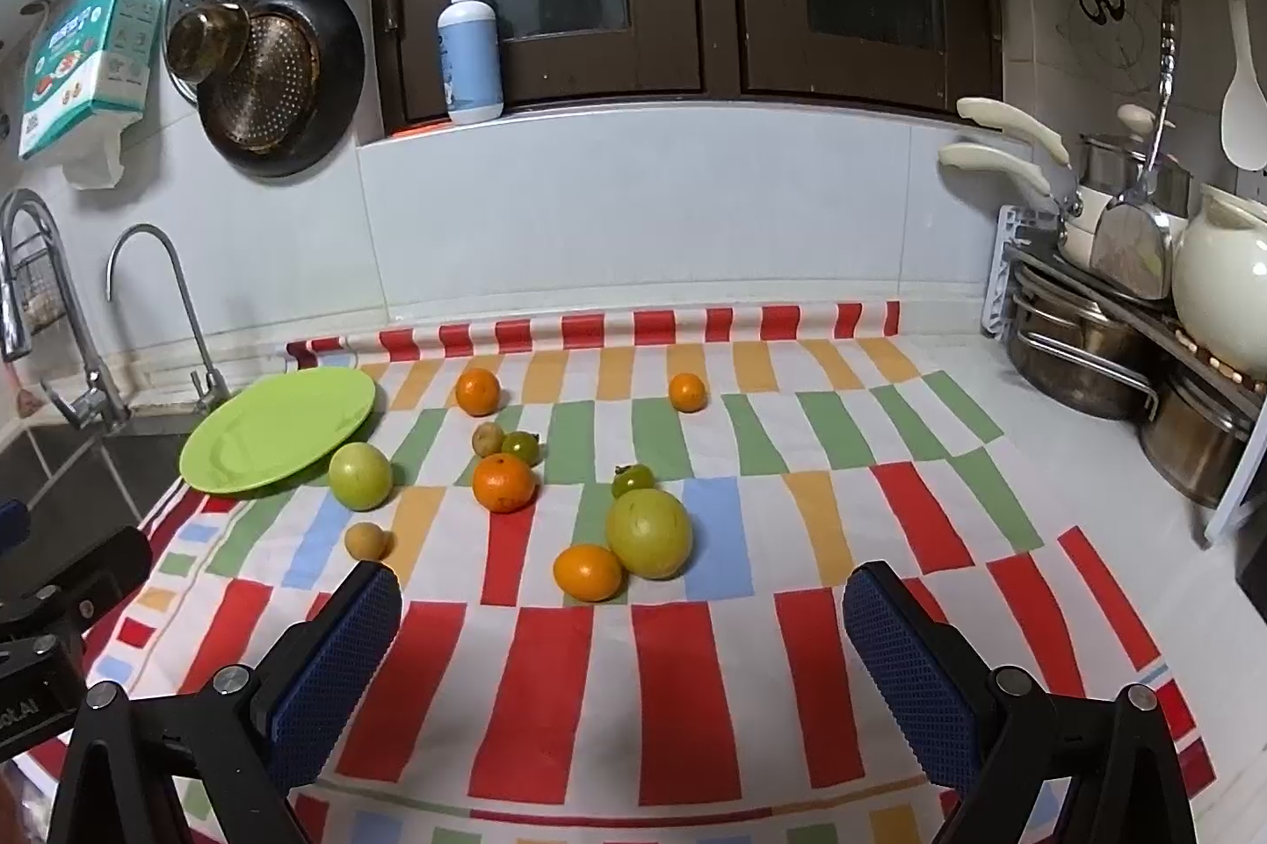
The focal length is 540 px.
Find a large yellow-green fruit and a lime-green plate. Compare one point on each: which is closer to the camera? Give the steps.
Large yellow-green fruit: at (646, 526), depth ≈ 28.6 cm
Lime-green plate: at (285, 422), depth ≈ 47.5 cm
Comparison: 28.6 < 47.5
Closer to the camera: large yellow-green fruit
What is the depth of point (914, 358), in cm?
49.5
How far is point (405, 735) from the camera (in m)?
0.214
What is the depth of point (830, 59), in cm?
48.9
